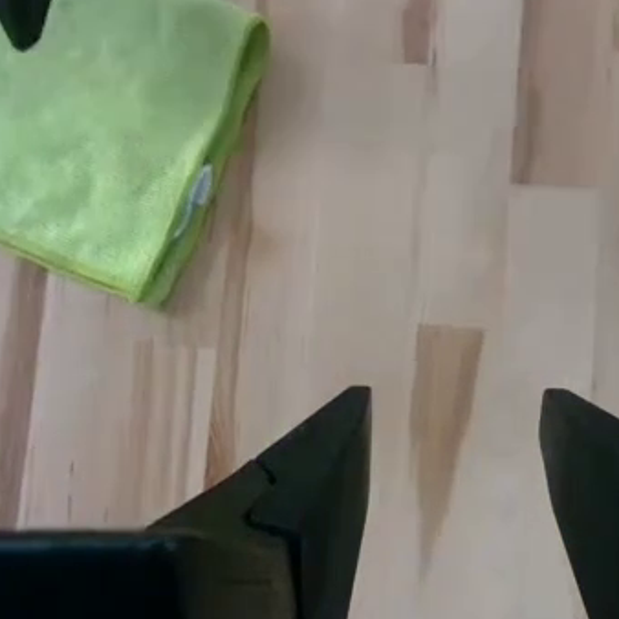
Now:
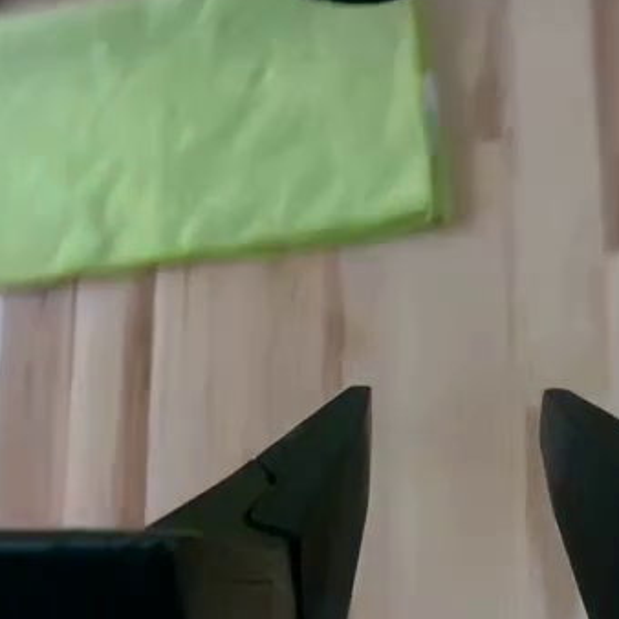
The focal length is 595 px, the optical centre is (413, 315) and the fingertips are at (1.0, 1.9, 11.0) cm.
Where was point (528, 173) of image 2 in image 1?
[448, 99]
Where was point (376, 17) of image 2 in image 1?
out of view
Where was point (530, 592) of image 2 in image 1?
[404, 509]
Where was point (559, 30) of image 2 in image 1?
out of view
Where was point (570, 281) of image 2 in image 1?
[475, 210]
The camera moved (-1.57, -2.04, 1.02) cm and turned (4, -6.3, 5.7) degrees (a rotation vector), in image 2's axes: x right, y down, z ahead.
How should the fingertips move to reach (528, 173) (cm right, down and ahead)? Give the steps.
Match in image 1: (448, 99)
Lens distortion: small
Without the rotation = (448, 99) rotated by (-4, 6.3, -5.7) degrees = (493, 137)
Shift in y = 137 - 173 = -36 px
Pixels from centre = 137 - 315 = -178 px
Depth = (focal length · move down - pixels from centre · move ahead) / shift = (595 · (-2.04) - (-178) · 1.02) / (-36) = (-1213.8 - (-181.56)) / (-36) = -1032.24 / (-36) = 28.7 cm
Right of the camera = (x - centre x) · depth / focal length = (528 - 413) · 28.7 / 595 = 5.5 cm
Down from the camera = (y - centre y) · depth / focal length = (173 - 315) · 28.7 / 595 = -6.8 cm
Offset = (right, down, depth) - fingertips = (5.5, -6.8, 28.7) - (1.0, 1.9, 11.0) = (4.5, -8.7, 17.7) cm
Would closing now pinch that exact spot? no
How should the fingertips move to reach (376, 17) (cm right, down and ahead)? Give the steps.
Match in image 1: out of view, so can't triangulate
Depth by eye ≈ 30.4 cm
Right of the camera = (x - centre x) · depth / focal length = (376 - 413) · 30.4 / 595 = -1.9 cm
Down from the camera = (y - centre y) · depth / focal length = (17 - 315) · 30.4 / 595 = -15.2 cm
Offset = (right, down, depth) - fingertips = (-1.9, -15.2, 30.4) - (1.0, 1.9, 11.0) = (-2.9, -17.1, 19.4) cm
Would closing now pinch that exact spot? no
